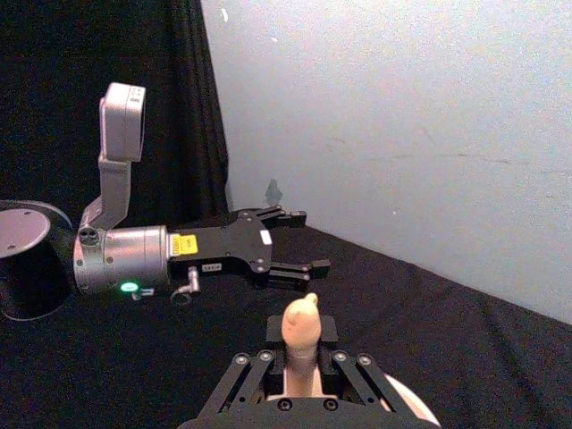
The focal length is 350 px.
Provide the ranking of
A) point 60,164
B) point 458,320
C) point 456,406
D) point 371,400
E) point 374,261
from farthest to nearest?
1. point 60,164
2. point 374,261
3. point 458,320
4. point 456,406
5. point 371,400

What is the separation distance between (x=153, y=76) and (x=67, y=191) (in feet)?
1.164

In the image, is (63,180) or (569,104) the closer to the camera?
(569,104)

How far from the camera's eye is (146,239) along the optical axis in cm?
31.2

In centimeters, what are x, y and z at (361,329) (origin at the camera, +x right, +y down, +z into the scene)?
(9.2, 13.5, 41.5)

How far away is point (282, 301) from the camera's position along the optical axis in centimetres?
48.3

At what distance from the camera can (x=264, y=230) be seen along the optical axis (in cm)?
35.7

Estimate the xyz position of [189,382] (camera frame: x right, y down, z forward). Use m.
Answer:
(-0.094, 0.168, 0.350)

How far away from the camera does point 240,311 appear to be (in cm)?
46.5

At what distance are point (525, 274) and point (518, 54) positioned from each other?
25.6cm

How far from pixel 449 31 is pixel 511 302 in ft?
1.151

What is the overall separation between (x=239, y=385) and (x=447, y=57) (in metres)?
0.464

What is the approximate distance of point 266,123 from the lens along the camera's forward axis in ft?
2.577

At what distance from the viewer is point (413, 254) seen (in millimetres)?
555

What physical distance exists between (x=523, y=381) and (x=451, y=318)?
101 mm

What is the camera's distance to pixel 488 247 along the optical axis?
456 mm

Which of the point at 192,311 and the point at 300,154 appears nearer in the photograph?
the point at 192,311

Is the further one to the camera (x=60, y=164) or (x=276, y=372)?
(x=60, y=164)

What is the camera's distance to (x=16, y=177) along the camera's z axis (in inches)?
30.82

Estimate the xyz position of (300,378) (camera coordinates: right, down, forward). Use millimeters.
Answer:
(7, 69, 149)

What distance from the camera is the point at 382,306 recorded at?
0.454m

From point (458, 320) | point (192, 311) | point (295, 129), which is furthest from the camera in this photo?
point (295, 129)

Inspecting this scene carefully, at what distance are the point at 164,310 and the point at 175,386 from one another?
14.9 centimetres
